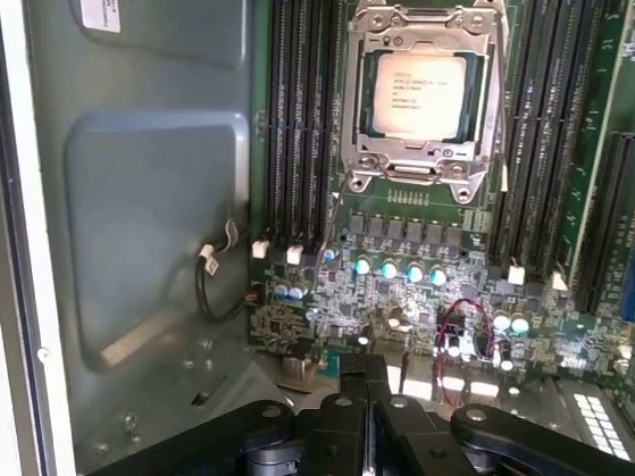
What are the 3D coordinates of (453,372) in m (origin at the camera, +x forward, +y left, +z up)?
(0.246, -0.075, -0.074)

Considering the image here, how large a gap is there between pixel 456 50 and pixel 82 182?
0.169m

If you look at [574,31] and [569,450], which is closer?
[569,450]

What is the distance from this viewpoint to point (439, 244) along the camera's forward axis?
239mm

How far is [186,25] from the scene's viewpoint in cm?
18.4

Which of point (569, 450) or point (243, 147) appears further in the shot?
point (243, 147)

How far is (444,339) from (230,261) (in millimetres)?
127

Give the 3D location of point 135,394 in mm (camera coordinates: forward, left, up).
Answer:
(181, 73, -63)

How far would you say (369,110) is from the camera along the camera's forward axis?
0.749 ft

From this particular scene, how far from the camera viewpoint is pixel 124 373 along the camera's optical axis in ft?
0.573

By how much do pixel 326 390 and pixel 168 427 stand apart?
0.097 metres

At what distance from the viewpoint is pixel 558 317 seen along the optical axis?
23.4cm

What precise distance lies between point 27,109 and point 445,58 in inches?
6.83

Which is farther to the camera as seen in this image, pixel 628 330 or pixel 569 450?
pixel 628 330

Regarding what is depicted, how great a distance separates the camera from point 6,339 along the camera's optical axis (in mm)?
129

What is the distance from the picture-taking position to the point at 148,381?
0.188 metres

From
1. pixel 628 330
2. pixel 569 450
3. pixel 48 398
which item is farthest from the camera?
pixel 628 330

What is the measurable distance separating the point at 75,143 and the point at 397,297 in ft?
0.583

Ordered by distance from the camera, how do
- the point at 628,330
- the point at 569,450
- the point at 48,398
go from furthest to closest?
the point at 628,330
the point at 48,398
the point at 569,450

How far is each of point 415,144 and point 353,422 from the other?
154 mm

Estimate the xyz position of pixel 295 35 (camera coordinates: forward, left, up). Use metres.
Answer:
(0.228, 0.011, 0.104)

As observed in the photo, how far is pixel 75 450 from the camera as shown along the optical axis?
14.1cm

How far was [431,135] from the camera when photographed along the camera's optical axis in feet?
0.722
